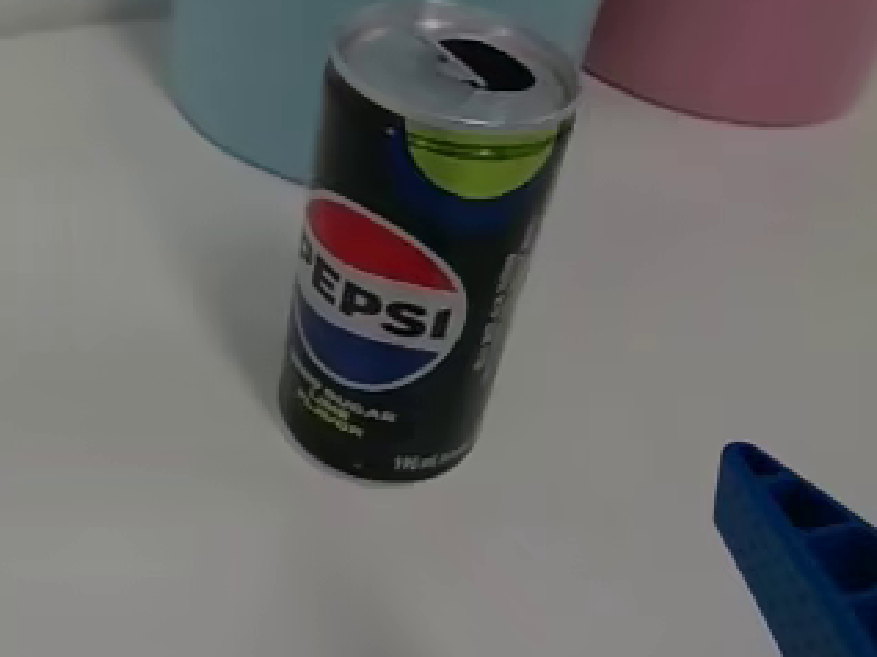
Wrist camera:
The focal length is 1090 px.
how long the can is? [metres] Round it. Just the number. 0.11
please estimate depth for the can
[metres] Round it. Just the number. 0.21
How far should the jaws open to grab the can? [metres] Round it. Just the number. 0.05
